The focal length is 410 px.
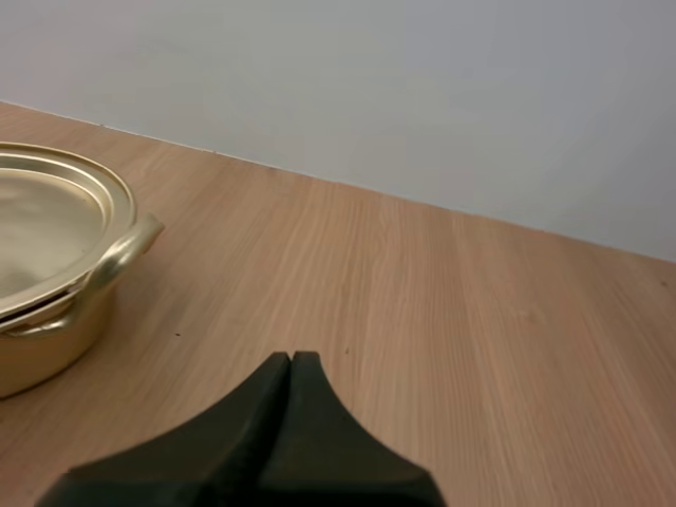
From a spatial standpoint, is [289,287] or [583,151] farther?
[583,151]

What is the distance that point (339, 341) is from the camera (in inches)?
11.40

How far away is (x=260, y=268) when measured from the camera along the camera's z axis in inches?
13.17

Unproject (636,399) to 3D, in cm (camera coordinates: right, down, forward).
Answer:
(21.8, 10.5, 29.9)

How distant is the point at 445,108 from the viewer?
1.368 ft

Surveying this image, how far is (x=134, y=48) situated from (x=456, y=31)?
1.066 ft

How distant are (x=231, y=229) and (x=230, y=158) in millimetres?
144

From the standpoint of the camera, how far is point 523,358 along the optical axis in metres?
0.311

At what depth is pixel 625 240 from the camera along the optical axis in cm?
48.0

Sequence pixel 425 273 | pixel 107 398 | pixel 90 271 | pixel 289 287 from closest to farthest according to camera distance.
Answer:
pixel 90 271 < pixel 107 398 < pixel 289 287 < pixel 425 273

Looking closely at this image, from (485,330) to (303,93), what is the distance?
295mm

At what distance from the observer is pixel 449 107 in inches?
16.37

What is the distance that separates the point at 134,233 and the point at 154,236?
12 millimetres

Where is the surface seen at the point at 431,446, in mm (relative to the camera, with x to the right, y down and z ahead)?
(53, 111, 239)

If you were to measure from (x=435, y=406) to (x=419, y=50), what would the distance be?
1.049ft

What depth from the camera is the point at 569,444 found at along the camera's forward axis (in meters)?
0.258

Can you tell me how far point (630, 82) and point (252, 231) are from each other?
380mm

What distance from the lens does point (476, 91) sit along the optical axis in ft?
1.323

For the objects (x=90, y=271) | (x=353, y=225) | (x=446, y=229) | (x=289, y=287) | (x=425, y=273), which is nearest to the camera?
(x=90, y=271)

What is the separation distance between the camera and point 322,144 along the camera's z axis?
0.458 m

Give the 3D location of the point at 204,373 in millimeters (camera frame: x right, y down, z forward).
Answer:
(-83, 71, 249)

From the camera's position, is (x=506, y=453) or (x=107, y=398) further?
(x=506, y=453)

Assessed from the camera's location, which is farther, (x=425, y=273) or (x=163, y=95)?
(x=163, y=95)
